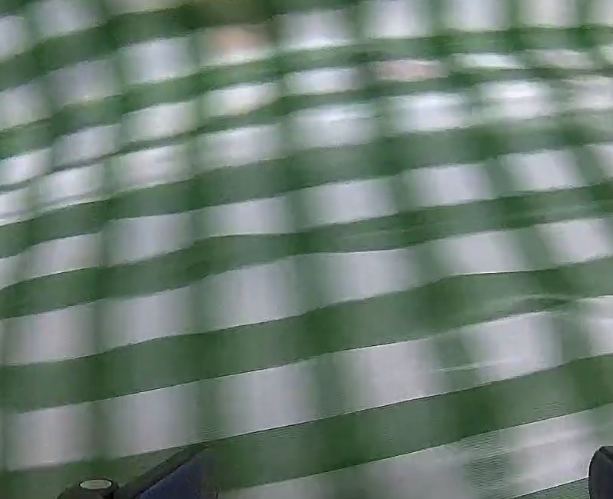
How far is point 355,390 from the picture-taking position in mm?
256

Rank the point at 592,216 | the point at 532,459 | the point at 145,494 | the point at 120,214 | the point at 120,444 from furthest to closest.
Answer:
the point at 120,214, the point at 592,216, the point at 120,444, the point at 532,459, the point at 145,494

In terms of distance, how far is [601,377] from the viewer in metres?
0.240

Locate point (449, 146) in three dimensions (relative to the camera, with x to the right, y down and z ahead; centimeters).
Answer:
(8.7, -6.5, 34.3)

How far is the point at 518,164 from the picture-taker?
0.331 m

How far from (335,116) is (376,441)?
21.0 cm

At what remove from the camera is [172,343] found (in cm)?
28.7

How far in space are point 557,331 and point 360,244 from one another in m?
0.113

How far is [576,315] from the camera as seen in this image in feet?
0.858

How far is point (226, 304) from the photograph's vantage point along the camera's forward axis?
296 millimetres

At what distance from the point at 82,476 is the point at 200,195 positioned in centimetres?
17.5

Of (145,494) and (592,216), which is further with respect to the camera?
(592,216)

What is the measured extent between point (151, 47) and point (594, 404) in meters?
0.373

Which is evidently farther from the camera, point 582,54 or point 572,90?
point 582,54

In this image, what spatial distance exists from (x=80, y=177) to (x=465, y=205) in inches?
10.04

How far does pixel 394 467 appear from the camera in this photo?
0.231m

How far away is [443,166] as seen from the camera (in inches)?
13.28

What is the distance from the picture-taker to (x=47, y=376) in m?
0.284

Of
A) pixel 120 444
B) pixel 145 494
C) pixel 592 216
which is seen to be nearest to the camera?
pixel 145 494

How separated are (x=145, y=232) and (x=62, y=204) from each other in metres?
0.077

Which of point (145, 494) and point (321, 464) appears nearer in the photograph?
point (145, 494)

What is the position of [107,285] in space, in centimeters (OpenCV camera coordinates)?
(-11.5, 1.8, 31.5)

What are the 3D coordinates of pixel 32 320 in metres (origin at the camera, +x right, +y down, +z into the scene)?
(-0.161, 0.036, 0.306)
